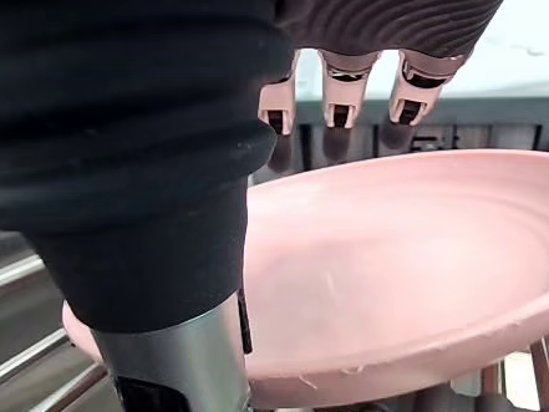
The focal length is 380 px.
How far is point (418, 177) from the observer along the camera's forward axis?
23.7 cm

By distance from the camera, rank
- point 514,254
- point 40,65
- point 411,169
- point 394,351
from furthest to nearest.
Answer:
point 411,169 → point 514,254 → point 394,351 → point 40,65

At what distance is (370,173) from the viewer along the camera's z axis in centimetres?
26.5

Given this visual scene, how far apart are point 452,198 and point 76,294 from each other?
0.657 feet

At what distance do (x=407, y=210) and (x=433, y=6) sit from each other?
0.525 ft

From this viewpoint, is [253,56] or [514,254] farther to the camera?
[514,254]

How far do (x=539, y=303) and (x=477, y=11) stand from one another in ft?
0.203

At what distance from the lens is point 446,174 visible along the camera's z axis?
222mm

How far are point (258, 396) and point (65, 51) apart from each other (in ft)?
0.209

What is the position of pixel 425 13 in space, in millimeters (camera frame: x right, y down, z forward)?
(30, -38, 77)

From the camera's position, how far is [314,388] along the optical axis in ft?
0.231

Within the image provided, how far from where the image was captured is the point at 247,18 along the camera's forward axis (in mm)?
51

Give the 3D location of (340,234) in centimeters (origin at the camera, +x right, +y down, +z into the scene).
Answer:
(4.0, 1.7, 22.4)

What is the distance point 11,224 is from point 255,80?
37mm

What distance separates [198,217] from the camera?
5.1cm

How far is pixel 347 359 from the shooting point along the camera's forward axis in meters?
0.070

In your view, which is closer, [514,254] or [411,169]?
[514,254]

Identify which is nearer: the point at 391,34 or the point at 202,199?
the point at 202,199

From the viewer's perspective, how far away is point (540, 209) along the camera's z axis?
15.9 cm

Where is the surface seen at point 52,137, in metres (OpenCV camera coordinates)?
(-0.025, -0.007, 0.045)

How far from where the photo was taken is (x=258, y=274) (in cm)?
20.0

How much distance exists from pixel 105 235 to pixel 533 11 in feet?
1.462

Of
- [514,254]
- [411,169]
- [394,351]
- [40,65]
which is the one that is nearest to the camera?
[40,65]
